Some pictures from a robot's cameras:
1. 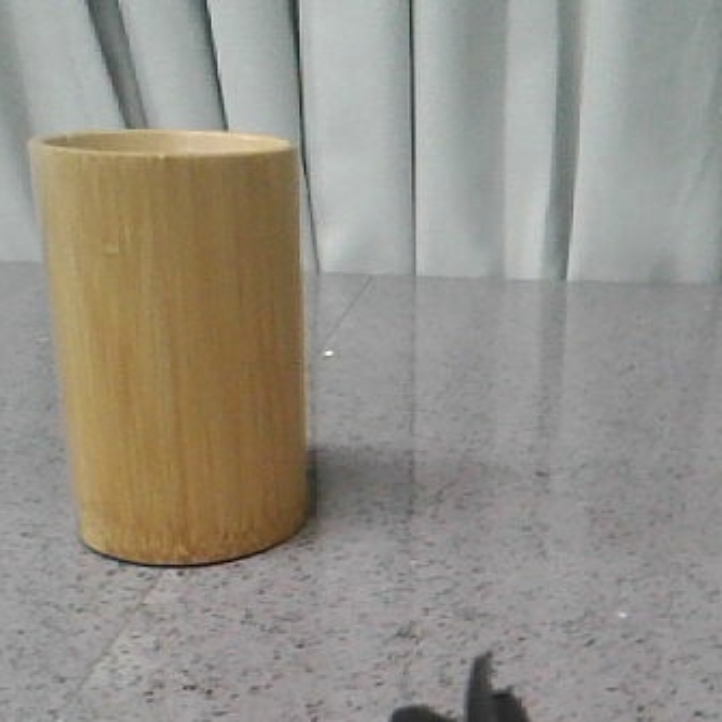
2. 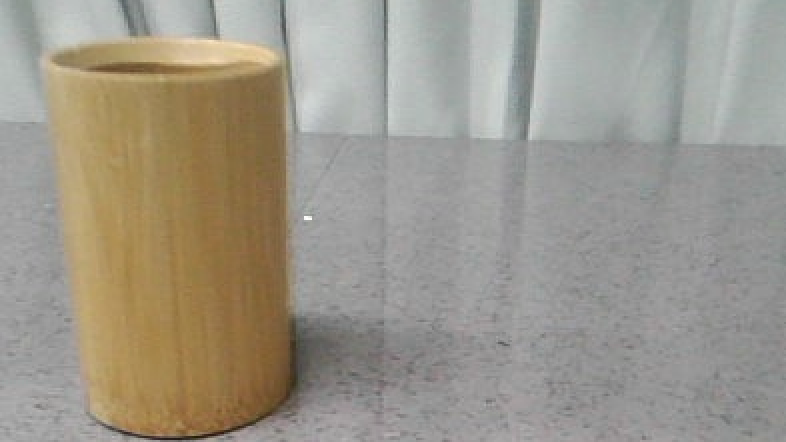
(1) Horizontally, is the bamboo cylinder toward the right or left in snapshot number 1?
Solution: left
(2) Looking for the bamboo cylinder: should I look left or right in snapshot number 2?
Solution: left
